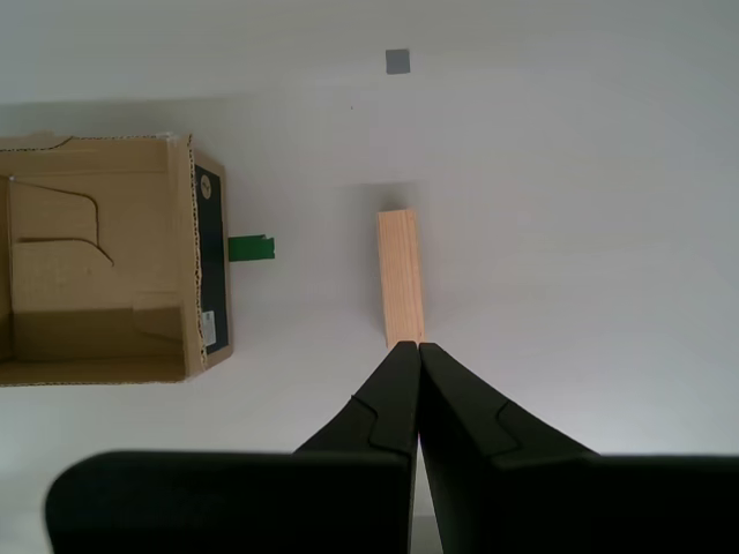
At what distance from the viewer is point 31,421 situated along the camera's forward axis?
47.8cm

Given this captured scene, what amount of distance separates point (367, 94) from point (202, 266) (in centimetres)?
24.2

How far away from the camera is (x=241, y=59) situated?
467mm

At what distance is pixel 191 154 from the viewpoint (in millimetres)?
329

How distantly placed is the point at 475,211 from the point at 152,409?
0.399m

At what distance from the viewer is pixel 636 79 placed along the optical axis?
0.458 meters

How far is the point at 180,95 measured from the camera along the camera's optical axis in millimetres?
470

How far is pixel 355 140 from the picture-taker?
1.533ft

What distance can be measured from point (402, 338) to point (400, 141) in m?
0.206

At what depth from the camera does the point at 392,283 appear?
0.406 meters

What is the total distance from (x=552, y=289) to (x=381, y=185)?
208mm

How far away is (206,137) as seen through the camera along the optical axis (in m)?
0.471

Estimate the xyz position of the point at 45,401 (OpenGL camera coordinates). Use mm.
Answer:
(-355, -131, -478)

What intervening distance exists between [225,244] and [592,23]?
44.0 centimetres

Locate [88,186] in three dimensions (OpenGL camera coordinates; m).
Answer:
(-0.295, 0.095, -0.456)

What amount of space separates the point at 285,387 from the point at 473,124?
33.8 centimetres

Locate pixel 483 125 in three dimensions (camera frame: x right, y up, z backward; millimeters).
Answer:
(110, 160, -464)

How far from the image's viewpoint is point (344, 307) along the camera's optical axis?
471 mm
